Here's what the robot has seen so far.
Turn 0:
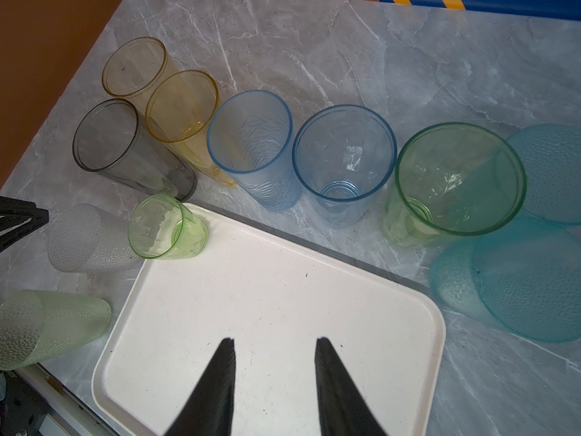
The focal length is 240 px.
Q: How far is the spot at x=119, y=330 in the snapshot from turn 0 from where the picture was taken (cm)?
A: 33.5
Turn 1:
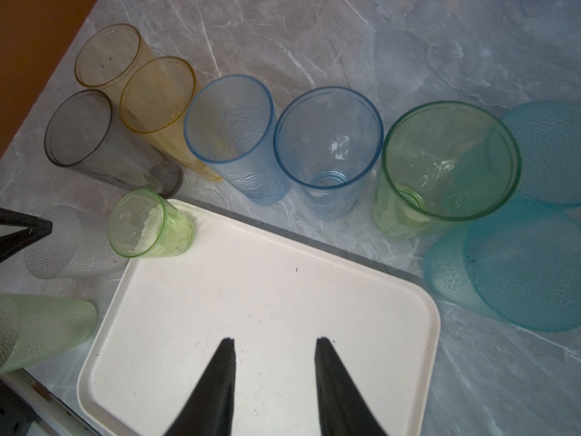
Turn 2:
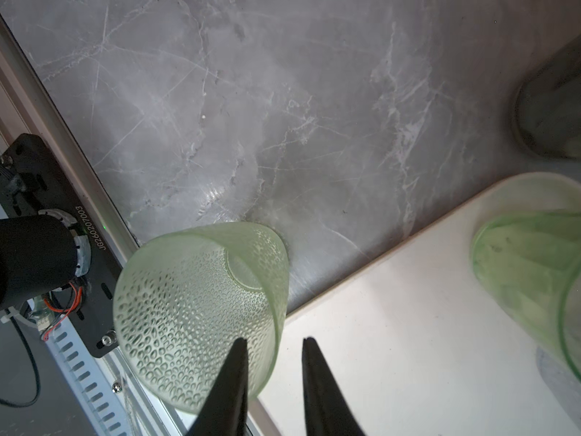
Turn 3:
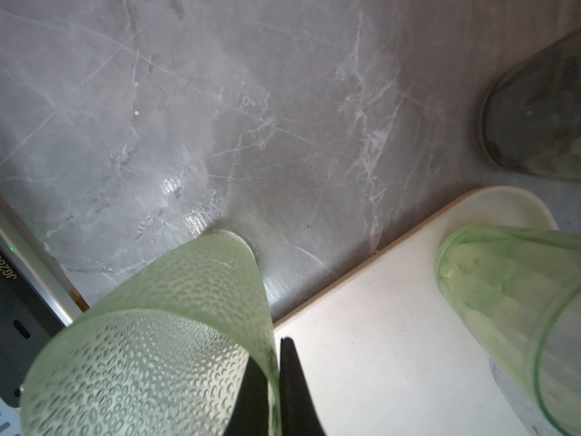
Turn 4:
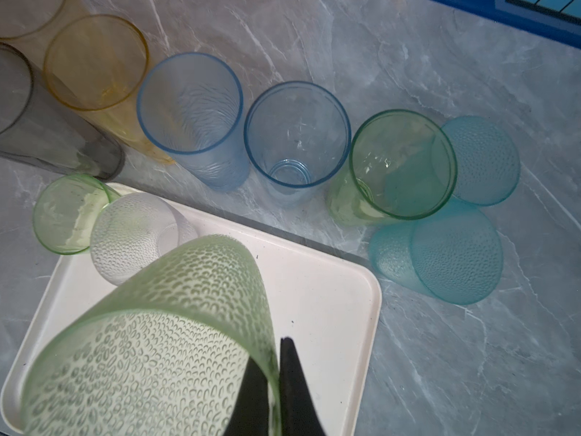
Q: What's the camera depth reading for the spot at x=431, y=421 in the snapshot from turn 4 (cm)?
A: 29.7
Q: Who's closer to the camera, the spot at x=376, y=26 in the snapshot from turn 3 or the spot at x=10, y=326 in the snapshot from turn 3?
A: spot at x=376, y=26 in the snapshot from turn 3
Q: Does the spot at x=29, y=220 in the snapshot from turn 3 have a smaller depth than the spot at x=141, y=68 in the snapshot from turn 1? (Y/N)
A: Y
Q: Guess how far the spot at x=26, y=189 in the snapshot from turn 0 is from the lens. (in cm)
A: 44.1
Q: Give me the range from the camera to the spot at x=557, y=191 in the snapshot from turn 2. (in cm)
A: 15.8
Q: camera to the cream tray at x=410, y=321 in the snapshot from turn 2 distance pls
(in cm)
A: 18.6
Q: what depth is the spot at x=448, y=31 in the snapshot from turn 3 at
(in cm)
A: 14.4
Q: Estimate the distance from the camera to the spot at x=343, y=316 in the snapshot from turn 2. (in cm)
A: 19.2
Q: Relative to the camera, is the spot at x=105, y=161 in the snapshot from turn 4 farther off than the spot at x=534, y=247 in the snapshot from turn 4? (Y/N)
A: N
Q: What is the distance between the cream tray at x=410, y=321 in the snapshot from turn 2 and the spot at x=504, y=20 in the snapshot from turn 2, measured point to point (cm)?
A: 19.3
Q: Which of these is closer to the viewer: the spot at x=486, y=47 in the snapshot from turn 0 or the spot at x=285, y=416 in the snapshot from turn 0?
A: spot at x=285, y=416 in the snapshot from turn 0
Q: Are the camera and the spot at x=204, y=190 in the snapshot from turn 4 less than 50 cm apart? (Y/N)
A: Y
